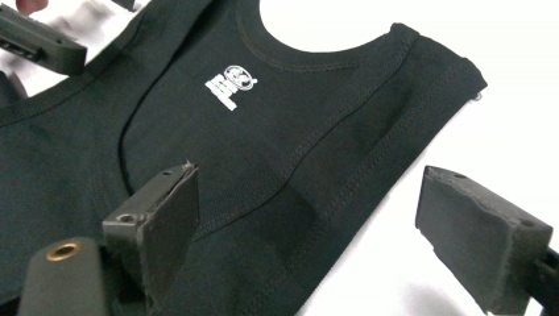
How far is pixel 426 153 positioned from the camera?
0.122m

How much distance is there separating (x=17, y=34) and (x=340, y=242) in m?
0.193

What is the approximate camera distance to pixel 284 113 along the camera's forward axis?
144 mm

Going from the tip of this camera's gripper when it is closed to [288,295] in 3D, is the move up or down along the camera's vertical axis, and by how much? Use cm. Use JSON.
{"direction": "down", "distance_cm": 4.7}

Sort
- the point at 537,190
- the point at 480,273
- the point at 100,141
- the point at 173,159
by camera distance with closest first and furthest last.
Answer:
the point at 480,273 → the point at 537,190 → the point at 173,159 → the point at 100,141

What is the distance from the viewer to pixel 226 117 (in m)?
0.154

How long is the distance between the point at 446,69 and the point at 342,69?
48 mm

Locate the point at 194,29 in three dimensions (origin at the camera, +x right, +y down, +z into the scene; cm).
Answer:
(-5.7, -8.6, 19.1)

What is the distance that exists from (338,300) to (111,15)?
26.5 centimetres

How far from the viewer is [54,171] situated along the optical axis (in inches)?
6.79

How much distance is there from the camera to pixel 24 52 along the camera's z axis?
6.17 inches

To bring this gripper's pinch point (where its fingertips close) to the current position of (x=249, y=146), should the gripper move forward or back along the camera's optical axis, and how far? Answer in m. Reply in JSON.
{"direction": "forward", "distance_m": 0.030}

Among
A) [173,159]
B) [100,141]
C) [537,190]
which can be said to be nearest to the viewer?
[537,190]

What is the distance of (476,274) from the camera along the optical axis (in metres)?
0.067

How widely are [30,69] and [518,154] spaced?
1.072ft

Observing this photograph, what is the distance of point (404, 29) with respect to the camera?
147 millimetres

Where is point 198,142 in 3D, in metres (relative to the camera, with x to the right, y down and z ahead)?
(-0.043, -0.008, 0.153)

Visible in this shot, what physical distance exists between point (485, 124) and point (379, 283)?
0.080 m

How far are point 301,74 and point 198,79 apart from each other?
0.064 metres

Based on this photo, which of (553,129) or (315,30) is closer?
(553,129)

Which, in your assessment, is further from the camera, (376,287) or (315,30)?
(315,30)

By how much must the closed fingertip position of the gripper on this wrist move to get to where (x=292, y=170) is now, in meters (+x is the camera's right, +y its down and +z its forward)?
(-0.003, -0.001, 0.019)

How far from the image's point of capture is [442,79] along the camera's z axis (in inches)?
5.15

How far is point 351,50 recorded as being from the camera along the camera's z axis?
5.98 inches

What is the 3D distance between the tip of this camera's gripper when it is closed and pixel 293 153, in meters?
0.023

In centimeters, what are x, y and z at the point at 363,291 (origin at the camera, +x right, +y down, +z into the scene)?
(3.2, 5.1, 10.8)
